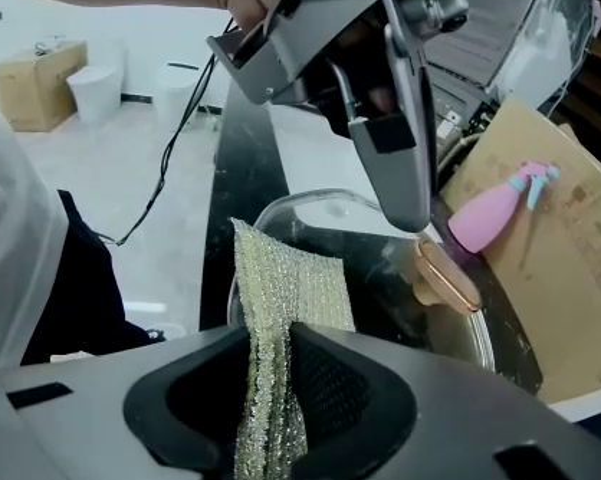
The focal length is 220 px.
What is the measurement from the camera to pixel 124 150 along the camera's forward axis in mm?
1238

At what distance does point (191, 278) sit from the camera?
0.991m

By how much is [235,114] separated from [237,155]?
13.9 cm

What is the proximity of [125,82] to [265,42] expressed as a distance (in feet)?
8.112

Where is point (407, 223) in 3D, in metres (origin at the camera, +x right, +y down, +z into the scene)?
(0.064, -0.009, 0.123)

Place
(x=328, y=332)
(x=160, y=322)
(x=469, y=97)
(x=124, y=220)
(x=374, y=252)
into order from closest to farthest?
(x=328, y=332), (x=374, y=252), (x=469, y=97), (x=160, y=322), (x=124, y=220)

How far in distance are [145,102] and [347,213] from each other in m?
2.458

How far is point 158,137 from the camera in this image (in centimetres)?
144.6

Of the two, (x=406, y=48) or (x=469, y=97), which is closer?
(x=406, y=48)

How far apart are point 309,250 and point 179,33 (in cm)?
227.2

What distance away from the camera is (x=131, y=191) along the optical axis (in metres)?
1.096

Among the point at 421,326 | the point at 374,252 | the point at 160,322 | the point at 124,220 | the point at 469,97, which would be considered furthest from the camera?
the point at 124,220

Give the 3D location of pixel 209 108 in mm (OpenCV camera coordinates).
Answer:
(-849, -1226, 1698)

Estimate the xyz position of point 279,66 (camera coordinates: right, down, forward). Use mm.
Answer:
(-10, -97, 99)

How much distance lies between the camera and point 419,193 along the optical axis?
0.351 ft

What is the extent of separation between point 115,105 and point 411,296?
2463mm

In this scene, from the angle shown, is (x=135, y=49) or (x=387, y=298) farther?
(x=135, y=49)

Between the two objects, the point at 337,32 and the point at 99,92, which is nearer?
the point at 337,32

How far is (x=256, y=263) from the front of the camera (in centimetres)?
11.6

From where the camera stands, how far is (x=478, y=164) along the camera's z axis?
1.250 feet

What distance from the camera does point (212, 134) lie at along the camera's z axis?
5.626 feet

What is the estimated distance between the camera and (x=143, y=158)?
1.268 m

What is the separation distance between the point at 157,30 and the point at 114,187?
148.3cm
